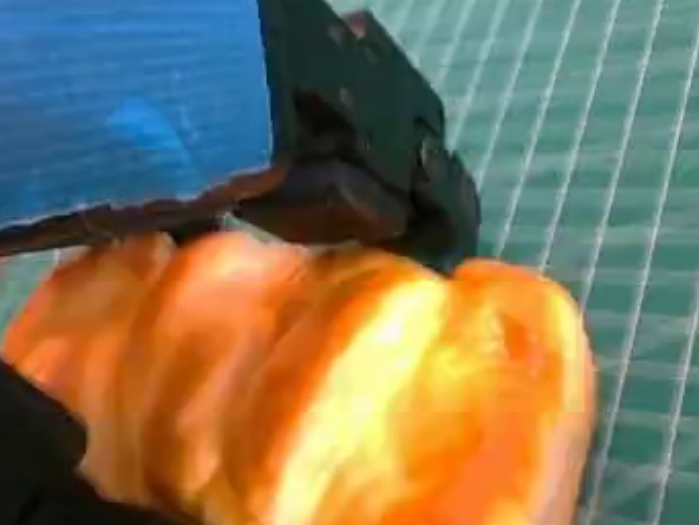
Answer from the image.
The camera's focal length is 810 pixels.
Input: which of point (374, 503) and point (517, 25) does the camera see from farther away
Output: point (517, 25)
Input: How far does the camera sit from point (620, 359) in cm? Digits only.
Output: 15.0
Input: At what distance from the camera does point (548, 489) appear in cm? Digits only.
Output: 11.5
Input: Which of these two is further from the camera: point (548, 44), point (484, 413)?
Output: point (548, 44)
Input: What's the length of the vector from point (548, 489) to point (618, 39) in cm? Digits only.
Output: 12.4
Input: What depth does the camera see point (618, 39) at in cm? Digits only.
Output: 20.1
Input: What's the spatial distance between point (484, 413) and point (620, 359) in cm? Digits only.
Output: 4.3
